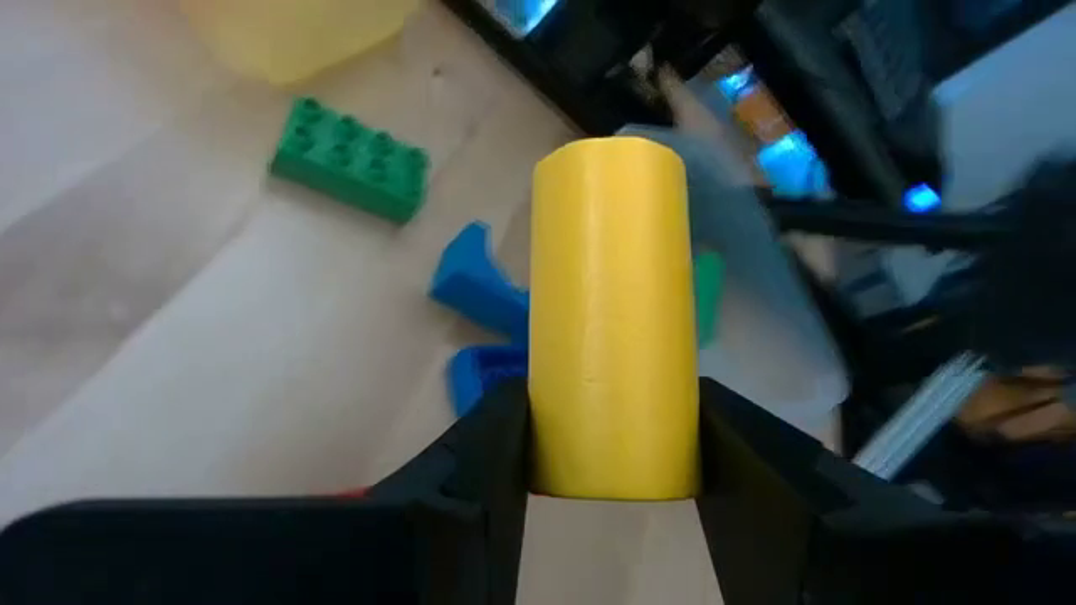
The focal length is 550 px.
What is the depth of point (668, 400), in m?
0.083
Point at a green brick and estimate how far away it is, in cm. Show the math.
Location: (350, 160)
Endpoints: (338, 201), (368, 128)
Size in pixels = √((368 - 338)² + (201 - 128)²) = 79 px
Real size ≈ 3.5 cm
Distance = focal length · real size / size in pixels = 550 · 3.5 / 79 = 24.4 cm
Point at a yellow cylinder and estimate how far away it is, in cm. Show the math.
Location: (609, 320)
Endpoints: (608, 136), (615, 499)
Size in pixels = √((615 - 608)² + (499 - 136)²) = 363 px
Real size ≈ 5.9 cm
Distance = focal length · real size / size in pixels = 550 · 5.9 / 363 = 8.9 cm
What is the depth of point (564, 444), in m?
0.082
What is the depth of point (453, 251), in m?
0.252
